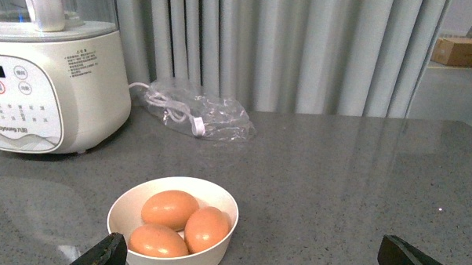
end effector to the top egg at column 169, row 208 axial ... 17 centimetres
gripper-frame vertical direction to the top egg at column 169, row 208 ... down
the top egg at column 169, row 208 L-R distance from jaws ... left by 6 centimetres
